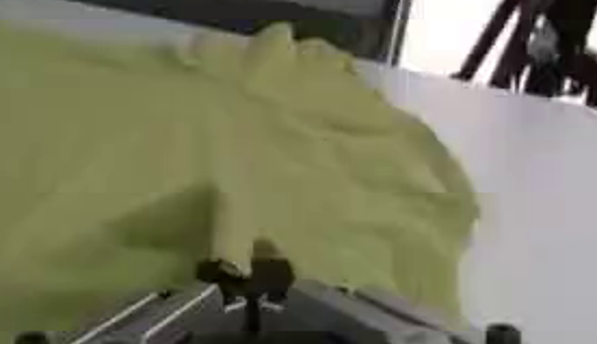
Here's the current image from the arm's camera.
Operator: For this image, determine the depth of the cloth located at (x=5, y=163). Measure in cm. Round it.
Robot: Around 39 cm
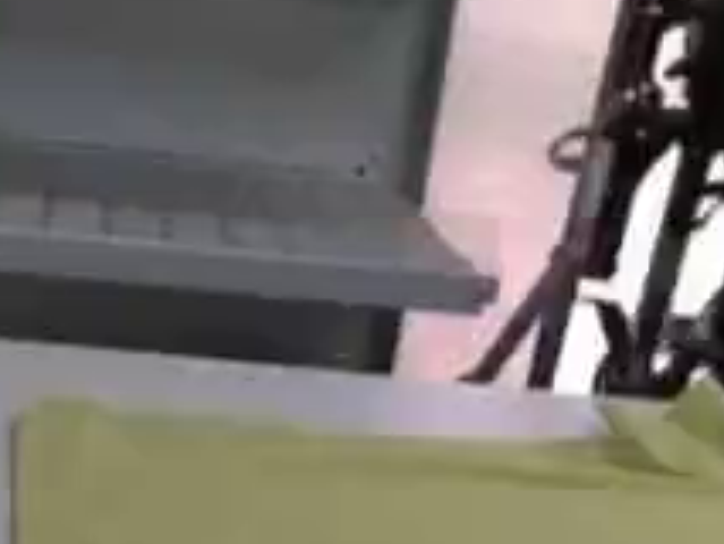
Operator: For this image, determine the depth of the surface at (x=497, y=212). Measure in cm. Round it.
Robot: Around 148 cm
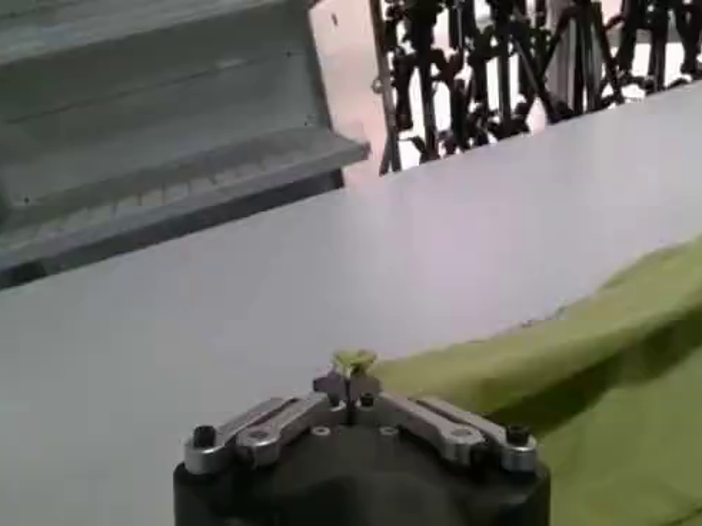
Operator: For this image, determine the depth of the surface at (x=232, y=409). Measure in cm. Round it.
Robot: Around 30 cm
